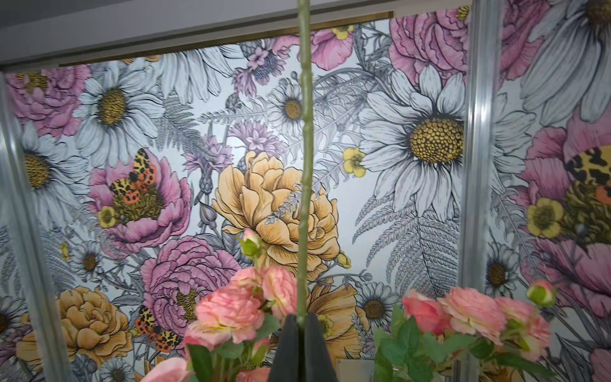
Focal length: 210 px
<question>Which of the pink rose located at column 429, row 313 or the pink ruffled bloom located at column 45, row 93 is the shorter distance from the camera?</question>
<answer>pink rose</answer>
<question>How wide is the pink rose located at column 429, row 313, for grasping purposes in centimetres? Round it. Digits only.</question>
<answer>4</answer>
